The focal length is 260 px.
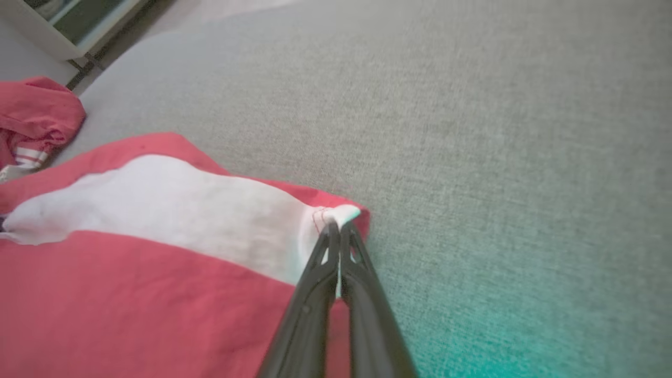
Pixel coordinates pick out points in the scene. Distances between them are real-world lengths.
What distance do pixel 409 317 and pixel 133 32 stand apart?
8.315ft

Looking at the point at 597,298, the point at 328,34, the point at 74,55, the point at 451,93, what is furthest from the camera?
the point at 74,55

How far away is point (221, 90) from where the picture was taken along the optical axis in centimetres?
21.7

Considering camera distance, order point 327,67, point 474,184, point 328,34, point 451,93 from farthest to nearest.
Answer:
point 328,34
point 327,67
point 451,93
point 474,184

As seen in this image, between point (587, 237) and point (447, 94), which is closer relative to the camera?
point (587, 237)

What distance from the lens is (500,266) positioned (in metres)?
0.095

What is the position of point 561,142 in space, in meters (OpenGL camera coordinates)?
(0.096, 0.029, -0.107)

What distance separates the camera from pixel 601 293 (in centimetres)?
8.2

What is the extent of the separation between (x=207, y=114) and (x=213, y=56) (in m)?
0.096

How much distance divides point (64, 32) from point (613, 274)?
2.330 m

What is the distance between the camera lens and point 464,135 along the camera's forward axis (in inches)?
4.83

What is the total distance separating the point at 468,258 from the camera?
0.328ft

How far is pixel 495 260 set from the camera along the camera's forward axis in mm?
96

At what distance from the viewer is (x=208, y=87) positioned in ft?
0.743

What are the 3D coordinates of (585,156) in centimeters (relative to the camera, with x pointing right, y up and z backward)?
(10.2, 2.2, -10.2)

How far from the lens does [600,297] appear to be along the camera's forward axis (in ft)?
0.269

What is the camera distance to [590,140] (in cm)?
10.4

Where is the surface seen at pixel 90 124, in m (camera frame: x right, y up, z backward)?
(-0.288, 0.100, -0.291)

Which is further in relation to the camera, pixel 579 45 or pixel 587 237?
pixel 579 45

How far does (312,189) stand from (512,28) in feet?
0.500

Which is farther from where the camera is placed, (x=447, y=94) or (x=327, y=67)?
(x=327, y=67)

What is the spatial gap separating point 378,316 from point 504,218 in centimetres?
7.2
